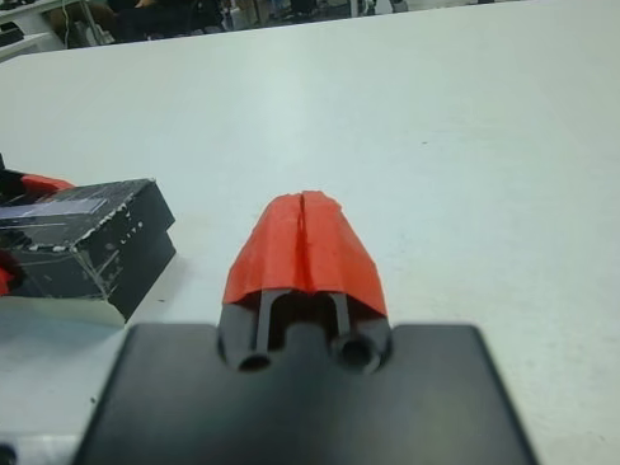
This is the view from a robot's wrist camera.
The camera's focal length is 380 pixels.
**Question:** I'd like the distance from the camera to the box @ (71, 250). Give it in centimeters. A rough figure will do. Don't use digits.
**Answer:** fourteen centimetres

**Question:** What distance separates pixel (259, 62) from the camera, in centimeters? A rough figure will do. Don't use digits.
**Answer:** forty-seven centimetres

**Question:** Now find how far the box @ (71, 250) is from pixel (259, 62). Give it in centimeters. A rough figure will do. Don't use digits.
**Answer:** thirty-nine centimetres

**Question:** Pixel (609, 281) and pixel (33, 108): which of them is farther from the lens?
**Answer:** pixel (33, 108)

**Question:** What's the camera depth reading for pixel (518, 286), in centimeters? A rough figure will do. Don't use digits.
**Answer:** fifteen centimetres

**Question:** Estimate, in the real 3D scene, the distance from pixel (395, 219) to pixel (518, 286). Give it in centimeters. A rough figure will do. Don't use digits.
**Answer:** seven centimetres

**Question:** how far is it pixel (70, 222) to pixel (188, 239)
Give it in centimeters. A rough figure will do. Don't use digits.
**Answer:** six centimetres

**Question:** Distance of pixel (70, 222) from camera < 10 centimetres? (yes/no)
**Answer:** no

